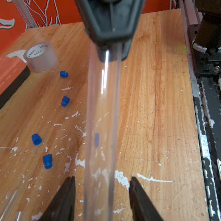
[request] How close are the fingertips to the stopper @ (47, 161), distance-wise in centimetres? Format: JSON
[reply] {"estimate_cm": 17.2}
